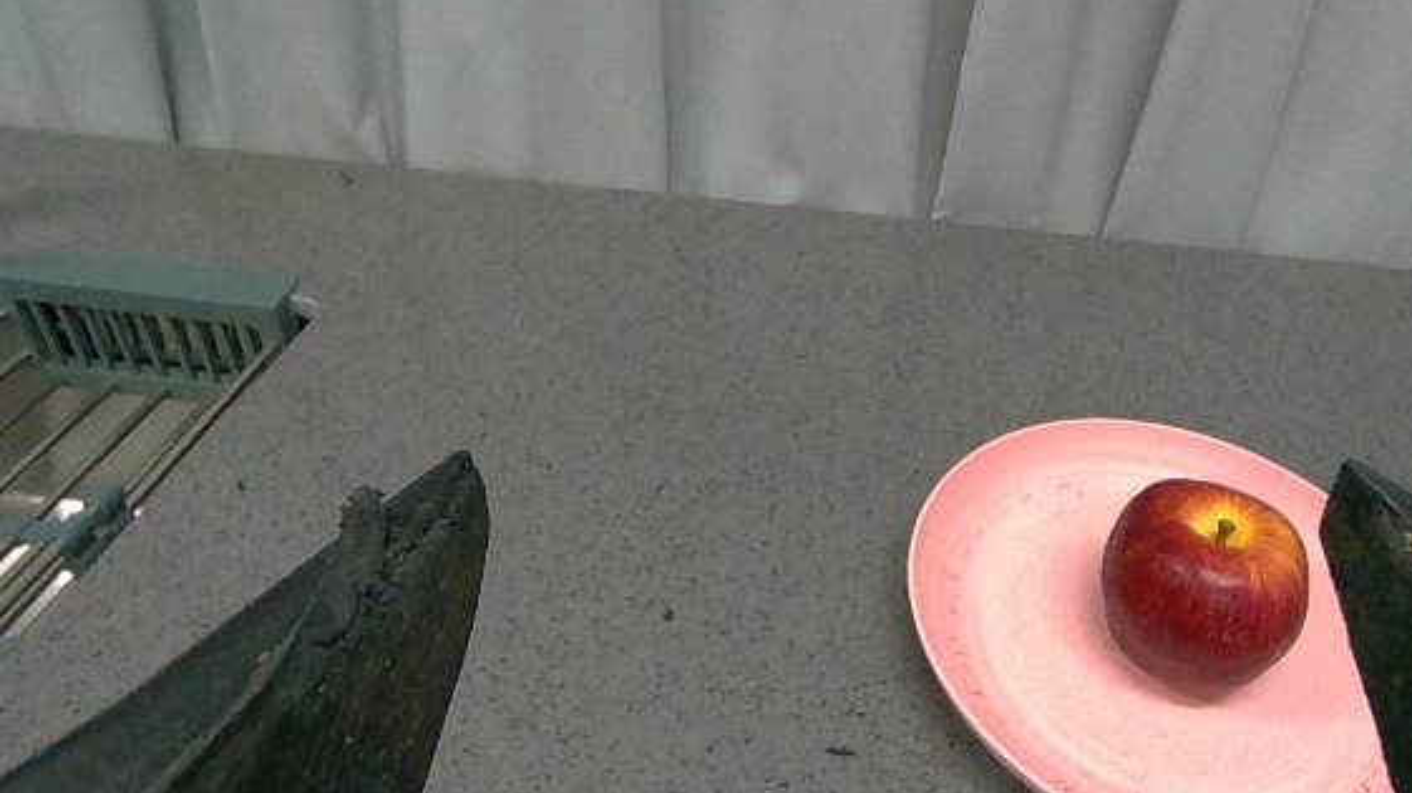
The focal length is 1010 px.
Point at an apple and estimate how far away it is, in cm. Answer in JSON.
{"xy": [1204, 567], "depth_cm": 37.8}
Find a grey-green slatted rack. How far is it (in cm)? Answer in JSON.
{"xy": [127, 348], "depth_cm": 64.7}
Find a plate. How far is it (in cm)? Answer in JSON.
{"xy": [1262, 781], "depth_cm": 38.2}
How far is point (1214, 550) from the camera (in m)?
0.382
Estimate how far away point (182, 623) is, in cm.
42.1
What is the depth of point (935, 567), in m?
0.447
